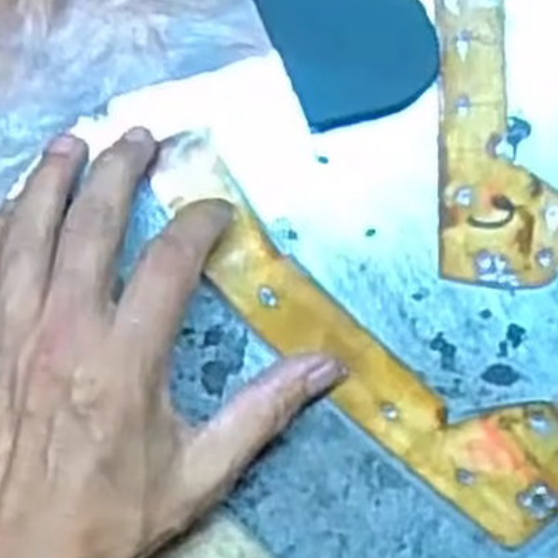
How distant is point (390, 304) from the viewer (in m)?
0.400

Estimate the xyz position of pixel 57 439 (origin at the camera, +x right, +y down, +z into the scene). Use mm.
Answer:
(-71, 52, 351)

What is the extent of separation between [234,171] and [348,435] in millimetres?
107

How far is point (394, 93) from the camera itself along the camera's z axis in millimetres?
401

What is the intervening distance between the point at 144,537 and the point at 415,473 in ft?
0.335

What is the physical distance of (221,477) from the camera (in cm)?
37.2

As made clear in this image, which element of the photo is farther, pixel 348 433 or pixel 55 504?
pixel 348 433

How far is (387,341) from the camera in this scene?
1.309 feet

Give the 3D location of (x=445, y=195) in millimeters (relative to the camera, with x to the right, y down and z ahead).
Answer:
(63, -31, 400)

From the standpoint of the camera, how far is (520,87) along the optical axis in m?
0.400

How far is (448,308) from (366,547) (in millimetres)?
93

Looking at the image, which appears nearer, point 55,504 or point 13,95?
point 55,504

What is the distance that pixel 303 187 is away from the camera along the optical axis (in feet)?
1.318

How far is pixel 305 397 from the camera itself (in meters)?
0.383

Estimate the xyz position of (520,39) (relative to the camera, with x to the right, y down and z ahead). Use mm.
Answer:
(92, -91, 400)

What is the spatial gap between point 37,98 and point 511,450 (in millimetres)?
219

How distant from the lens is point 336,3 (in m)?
0.402

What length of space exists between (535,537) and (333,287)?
0.118 meters

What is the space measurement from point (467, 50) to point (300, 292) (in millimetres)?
111

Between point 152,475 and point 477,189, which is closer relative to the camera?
point 152,475

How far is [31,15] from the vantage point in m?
0.400
